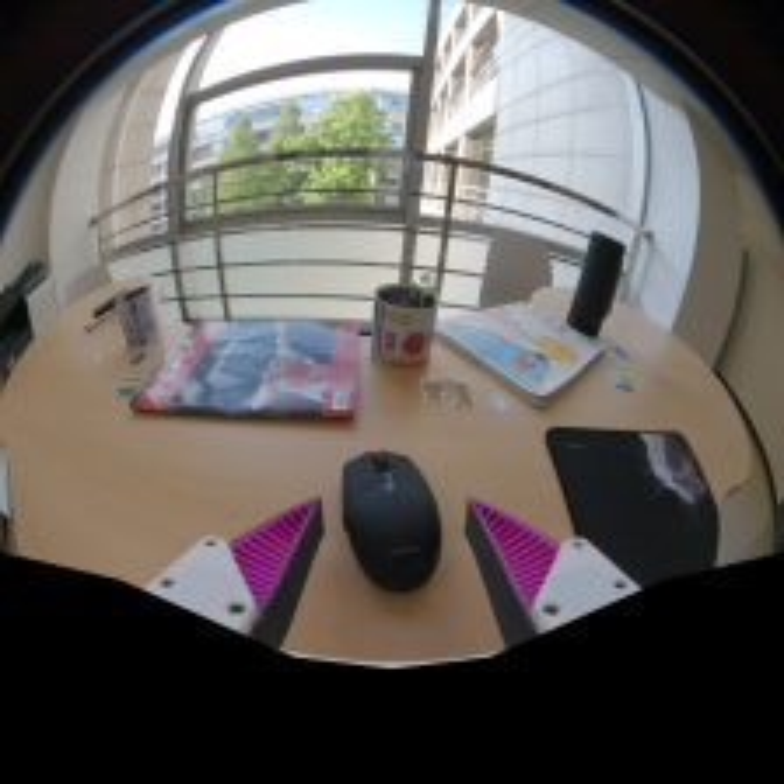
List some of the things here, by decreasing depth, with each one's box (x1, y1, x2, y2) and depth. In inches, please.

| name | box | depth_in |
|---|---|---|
| white chair | [480, 228, 553, 308] | 45.0 |
| black cylindrical speaker | [567, 231, 626, 336] | 19.0 |
| magazine | [438, 301, 606, 406] | 16.7 |
| sticker | [623, 368, 644, 388] | 16.5 |
| magazine | [130, 318, 360, 416] | 13.5 |
| sticker | [420, 378, 472, 410] | 13.2 |
| sticker | [490, 392, 511, 413] | 12.9 |
| pen cup | [371, 284, 438, 374] | 12.3 |
| black computer mouse | [343, 452, 441, 592] | 7.0 |

